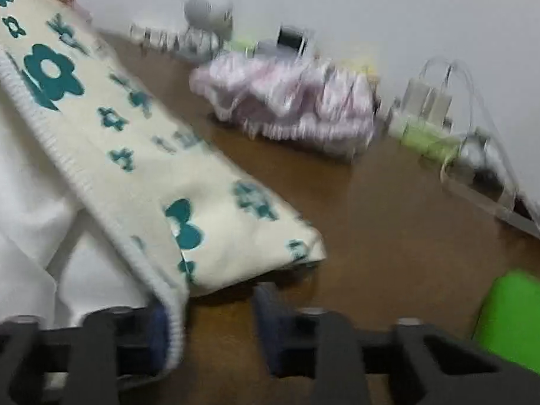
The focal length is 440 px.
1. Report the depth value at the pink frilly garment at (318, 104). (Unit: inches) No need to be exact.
16 in
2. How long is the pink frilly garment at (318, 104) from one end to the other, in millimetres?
192 mm
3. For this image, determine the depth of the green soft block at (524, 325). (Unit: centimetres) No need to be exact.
20 cm
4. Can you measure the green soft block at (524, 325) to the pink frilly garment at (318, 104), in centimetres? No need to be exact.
28 cm
